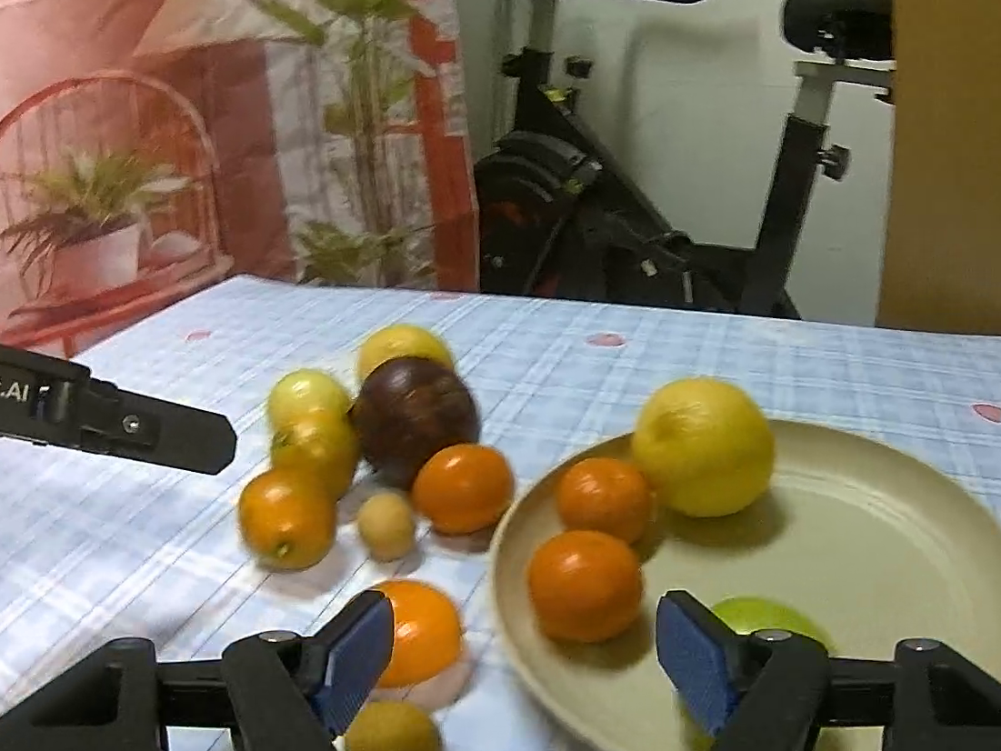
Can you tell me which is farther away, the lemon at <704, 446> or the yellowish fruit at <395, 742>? I'd go with the lemon.
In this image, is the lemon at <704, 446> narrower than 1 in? no
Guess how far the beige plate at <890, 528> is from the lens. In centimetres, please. Around 25 cm.
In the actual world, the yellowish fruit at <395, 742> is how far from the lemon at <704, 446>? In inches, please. They're about 6 in apart.
